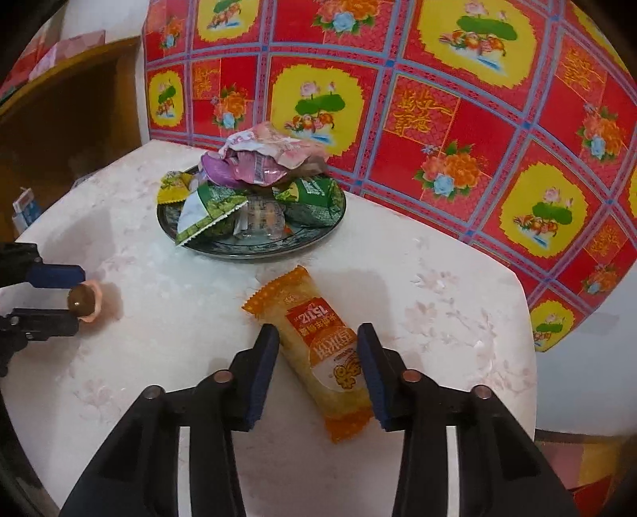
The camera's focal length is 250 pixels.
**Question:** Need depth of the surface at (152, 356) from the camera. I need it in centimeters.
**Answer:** 11.6 cm.

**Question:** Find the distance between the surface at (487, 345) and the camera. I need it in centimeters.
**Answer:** 14.9 cm.

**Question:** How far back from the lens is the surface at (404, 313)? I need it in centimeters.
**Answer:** 16.4 cm.

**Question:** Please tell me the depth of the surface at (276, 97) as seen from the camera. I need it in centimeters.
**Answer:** 24.1 cm.

